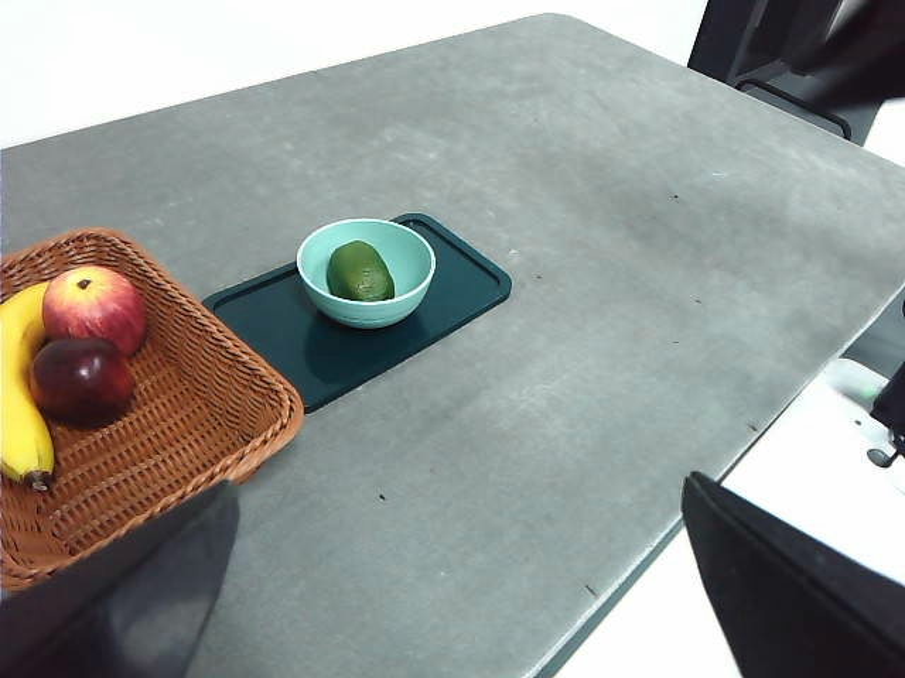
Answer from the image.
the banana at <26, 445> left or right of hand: Left.
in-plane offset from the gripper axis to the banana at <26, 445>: 284 mm to the left, then 140 mm down.
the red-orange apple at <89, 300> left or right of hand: Left.
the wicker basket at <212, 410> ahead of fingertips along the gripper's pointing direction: 338 mm.
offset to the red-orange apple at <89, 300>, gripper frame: 275 mm to the left, then 68 mm down, then 348 mm forward.
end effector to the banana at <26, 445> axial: 262 mm.
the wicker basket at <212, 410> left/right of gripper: Left.
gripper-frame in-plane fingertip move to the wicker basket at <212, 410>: 193 mm to the left, then 153 mm down.
